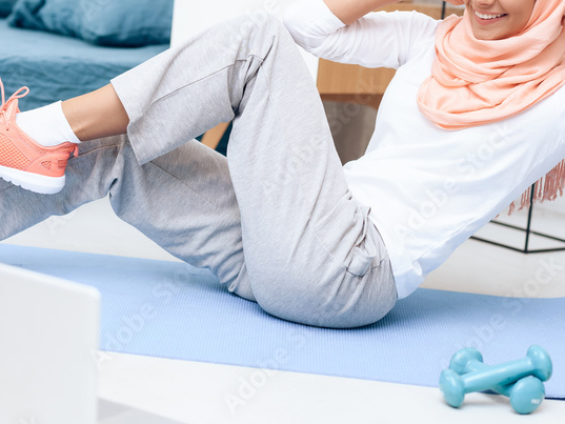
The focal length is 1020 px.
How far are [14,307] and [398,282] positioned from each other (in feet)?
2.51

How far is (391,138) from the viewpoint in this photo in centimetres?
173

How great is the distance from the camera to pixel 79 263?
195 centimetres

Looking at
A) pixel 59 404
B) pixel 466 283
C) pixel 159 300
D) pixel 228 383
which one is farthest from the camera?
pixel 466 283

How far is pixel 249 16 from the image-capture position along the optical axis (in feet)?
5.20

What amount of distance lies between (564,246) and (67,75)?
136 cm

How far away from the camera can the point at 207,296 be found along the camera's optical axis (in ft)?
6.00

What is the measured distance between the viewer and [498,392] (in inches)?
61.8

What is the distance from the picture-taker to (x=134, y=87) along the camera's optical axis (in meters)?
1.52

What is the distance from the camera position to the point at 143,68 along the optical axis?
5.06 feet

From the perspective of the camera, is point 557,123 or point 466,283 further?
point 466,283

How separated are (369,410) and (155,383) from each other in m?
0.31

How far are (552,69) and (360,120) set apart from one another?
1.65 metres

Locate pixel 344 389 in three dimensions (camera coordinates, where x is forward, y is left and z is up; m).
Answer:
(1.53, -0.09, -0.26)

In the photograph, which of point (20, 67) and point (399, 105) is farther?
point (20, 67)

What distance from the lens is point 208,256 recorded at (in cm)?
176

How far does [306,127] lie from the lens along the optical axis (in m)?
1.59

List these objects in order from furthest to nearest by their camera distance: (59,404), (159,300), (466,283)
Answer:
(466,283), (159,300), (59,404)

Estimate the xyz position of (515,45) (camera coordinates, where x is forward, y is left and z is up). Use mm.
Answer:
(1640, -366, 263)

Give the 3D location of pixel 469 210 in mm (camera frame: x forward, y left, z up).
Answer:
(1667, -298, 2)

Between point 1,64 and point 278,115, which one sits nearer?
point 278,115

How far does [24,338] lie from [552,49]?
99 cm

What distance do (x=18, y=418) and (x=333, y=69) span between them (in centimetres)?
149
